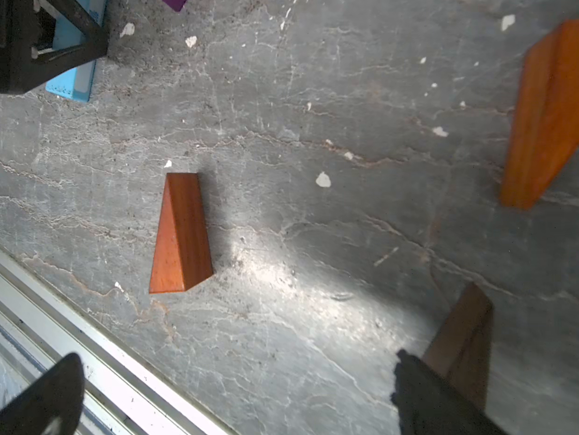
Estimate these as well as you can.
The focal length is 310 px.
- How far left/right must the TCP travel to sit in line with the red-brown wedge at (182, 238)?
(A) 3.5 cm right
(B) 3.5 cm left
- B
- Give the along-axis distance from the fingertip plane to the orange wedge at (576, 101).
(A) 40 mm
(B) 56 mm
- A
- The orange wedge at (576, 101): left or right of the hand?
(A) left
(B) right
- B
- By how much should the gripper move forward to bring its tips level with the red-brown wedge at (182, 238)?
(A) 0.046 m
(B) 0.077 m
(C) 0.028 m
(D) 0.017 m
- B
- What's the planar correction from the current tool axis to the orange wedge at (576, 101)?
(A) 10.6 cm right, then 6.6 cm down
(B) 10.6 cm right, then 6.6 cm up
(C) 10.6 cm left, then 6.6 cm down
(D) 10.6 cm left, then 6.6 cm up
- B
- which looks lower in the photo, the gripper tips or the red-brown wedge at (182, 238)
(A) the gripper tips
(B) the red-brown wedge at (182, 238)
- A
